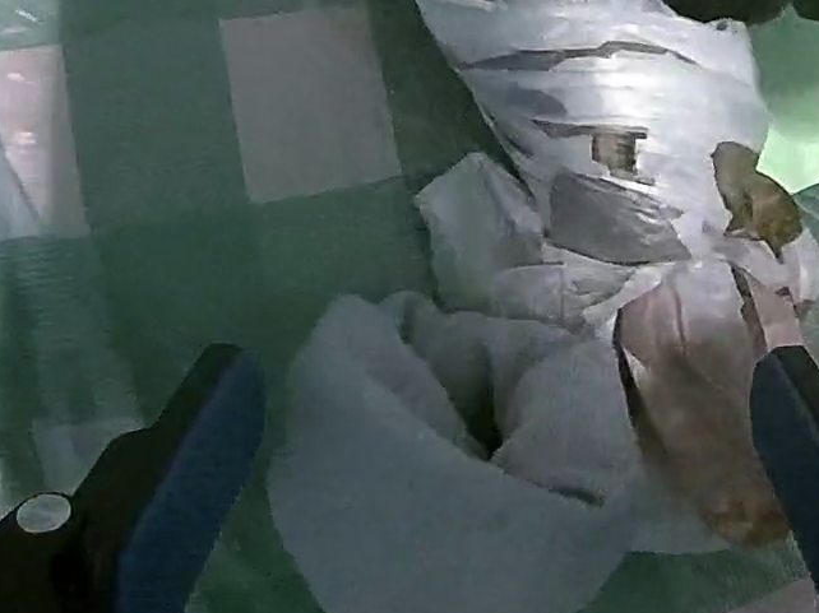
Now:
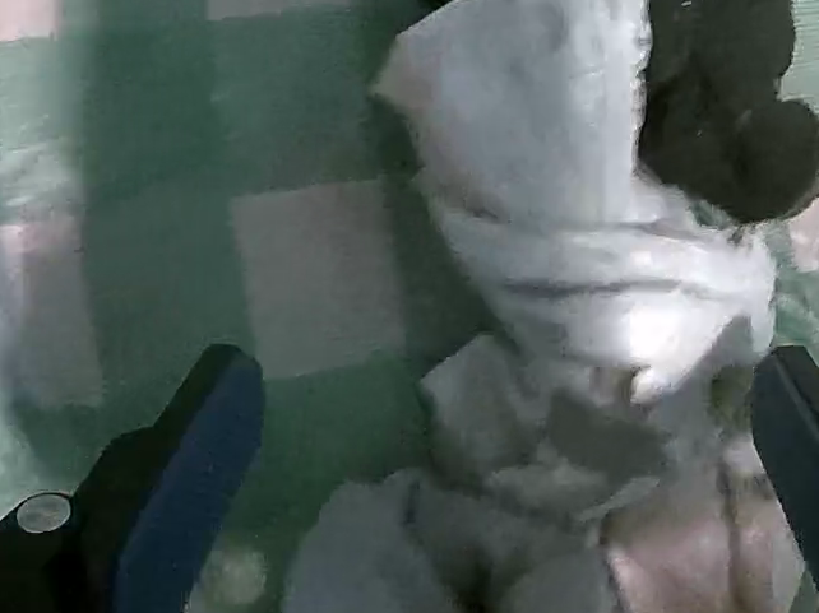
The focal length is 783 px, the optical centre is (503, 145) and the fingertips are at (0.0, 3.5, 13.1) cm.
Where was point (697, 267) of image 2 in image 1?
[686, 40]
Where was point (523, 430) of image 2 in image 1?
[523, 237]
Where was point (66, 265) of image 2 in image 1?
[53, 90]
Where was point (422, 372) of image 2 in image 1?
[417, 190]
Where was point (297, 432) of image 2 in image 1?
[289, 249]
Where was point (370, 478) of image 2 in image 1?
[367, 296]
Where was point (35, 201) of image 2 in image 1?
[25, 31]
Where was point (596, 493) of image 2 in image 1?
[604, 287]
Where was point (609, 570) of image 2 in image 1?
[624, 368]
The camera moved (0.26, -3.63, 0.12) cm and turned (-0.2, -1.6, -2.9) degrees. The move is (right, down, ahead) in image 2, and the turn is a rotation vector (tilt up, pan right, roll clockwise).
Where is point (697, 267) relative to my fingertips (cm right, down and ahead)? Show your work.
Match in image 1: (686, 40)
Lens distortion: small
With the camera's turn undone = (686, 40) rotated by (0.2, 1.6, 2.9) degrees = (715, 46)
Disparity in y = 46 - 267 = -221 px
Pixels from centre = 46 - 145 = -99 px
Depth = (focal length · move down - pixels from centre · move ahead) / disparity = (783 · (-3.63) - (-99) · 0.12) / (-221) = (-2842.29 - (-11.88)) / (-221) = -2830.41 / (-221) = 12.8 cm
Right of the camera ≈ 3.3 cm
Down from the camera ≈ 2.1 cm
Offset = (right, down, depth) - fingertips = (3.3, 2.1, 12.8) - (0.0, 3.5, 13.1) = (3.3, -1.4, -0.3) cm
Would closing now pinch that exact spot? maybe
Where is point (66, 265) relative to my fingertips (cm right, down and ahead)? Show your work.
Match in image 1: (53, 90)
Lens distortion: too large to triangulate
Depth by eye ≈ 12.7 cm
Right of the camera ≈ -8.0 cm
Down from the camera ≈ 2.2 cm
Offset = (right, down, depth) - fingertips = (-8.0, 2.2, 12.7) - (0.0, 3.5, 13.1) = (-8.0, -1.3, -0.4) cm
Would closing now pinch that exact spot? no
